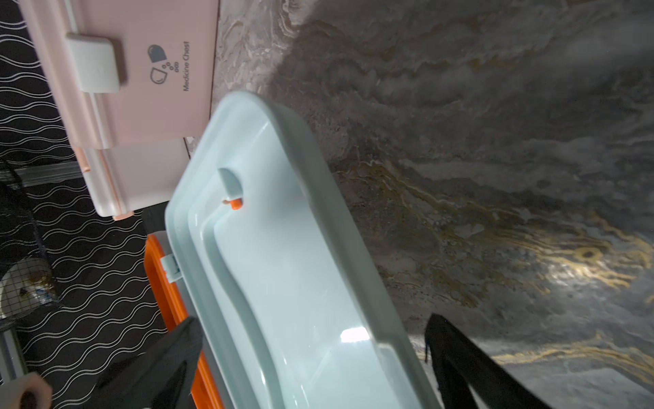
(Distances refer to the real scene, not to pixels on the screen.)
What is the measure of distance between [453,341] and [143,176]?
0.49 metres

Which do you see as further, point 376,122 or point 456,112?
point 376,122

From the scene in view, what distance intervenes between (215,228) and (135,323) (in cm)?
79.4

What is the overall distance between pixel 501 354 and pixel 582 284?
0.06m

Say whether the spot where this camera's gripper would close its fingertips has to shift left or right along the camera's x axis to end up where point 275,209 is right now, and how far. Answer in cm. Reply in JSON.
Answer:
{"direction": "left", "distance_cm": 2.2}

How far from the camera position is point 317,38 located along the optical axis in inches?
7.03

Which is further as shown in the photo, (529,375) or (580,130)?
(529,375)

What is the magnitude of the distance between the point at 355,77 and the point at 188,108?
0.26 metres

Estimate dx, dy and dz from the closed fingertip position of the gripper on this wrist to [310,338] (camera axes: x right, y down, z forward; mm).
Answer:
(-4, 24, 37)

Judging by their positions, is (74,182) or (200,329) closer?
(200,329)

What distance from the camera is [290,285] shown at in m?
0.13

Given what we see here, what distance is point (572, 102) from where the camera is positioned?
0.10 m

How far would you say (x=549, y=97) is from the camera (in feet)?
0.34

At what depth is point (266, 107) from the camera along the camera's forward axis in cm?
8.8

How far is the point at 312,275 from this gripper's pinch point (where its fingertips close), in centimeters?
2.6

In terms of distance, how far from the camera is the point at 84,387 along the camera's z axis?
23.98 inches

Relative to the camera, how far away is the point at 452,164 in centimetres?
13.6

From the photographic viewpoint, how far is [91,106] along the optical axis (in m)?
0.25

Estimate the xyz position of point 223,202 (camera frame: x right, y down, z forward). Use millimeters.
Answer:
(-56, 1, 139)

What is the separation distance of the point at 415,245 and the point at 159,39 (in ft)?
1.04

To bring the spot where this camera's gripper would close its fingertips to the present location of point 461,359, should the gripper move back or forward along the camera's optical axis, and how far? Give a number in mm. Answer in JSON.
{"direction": "back", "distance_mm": 21}

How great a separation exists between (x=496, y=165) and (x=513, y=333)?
0.10 metres

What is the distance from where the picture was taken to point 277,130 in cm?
8.5

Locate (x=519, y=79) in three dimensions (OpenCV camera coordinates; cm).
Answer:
(9.6, -5.3, 10.8)

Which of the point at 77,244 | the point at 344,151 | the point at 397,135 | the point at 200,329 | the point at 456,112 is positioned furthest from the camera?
the point at 77,244

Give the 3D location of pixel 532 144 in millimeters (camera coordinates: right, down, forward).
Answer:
(105, -25, 111)

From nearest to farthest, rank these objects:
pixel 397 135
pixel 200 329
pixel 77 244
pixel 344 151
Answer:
pixel 200 329 → pixel 397 135 → pixel 344 151 → pixel 77 244
